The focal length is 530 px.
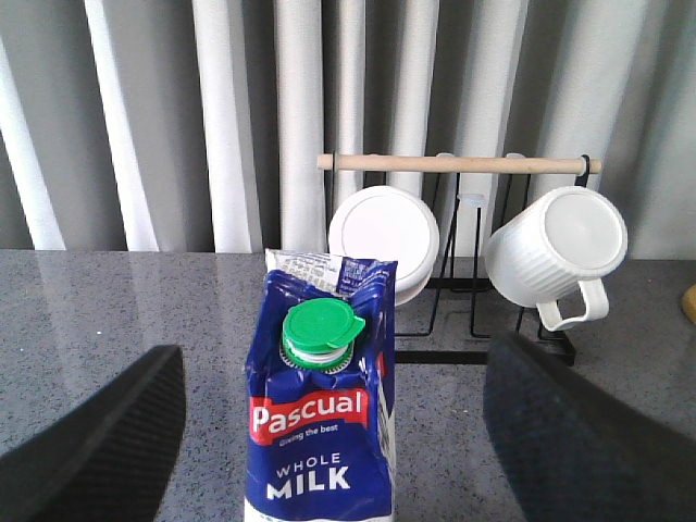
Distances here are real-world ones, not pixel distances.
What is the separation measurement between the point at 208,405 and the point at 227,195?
0.843 ft

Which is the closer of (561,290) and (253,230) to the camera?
(561,290)

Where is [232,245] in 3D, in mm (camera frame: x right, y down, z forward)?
(-142, 10, 651)

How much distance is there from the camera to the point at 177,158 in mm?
614

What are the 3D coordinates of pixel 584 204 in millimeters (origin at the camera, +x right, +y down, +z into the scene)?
(183, -25, 417)

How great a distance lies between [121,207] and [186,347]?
260 millimetres

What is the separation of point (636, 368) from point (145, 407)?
0.52 meters

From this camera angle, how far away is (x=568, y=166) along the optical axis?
0.46m

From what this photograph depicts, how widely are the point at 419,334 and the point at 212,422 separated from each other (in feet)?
0.66

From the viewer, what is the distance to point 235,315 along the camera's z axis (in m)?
0.54

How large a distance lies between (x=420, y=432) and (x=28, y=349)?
0.36 meters

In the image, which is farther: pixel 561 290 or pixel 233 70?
pixel 233 70

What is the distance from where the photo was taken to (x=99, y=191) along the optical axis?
2.124ft

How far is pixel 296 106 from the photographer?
1.824 ft

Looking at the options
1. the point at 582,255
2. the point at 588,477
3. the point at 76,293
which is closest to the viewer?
the point at 588,477

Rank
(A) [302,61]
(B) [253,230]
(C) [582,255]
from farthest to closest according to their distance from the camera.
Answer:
1. (B) [253,230]
2. (A) [302,61]
3. (C) [582,255]

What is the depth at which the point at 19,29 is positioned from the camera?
0.54 m

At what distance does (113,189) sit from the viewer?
0.66 metres

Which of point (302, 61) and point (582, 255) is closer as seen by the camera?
point (582, 255)

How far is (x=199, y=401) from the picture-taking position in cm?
43.9

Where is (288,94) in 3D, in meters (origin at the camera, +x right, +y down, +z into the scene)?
(-0.062, -0.148, 0.553)

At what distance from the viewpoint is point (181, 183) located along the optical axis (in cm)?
62.8

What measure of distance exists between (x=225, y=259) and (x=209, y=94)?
195 mm
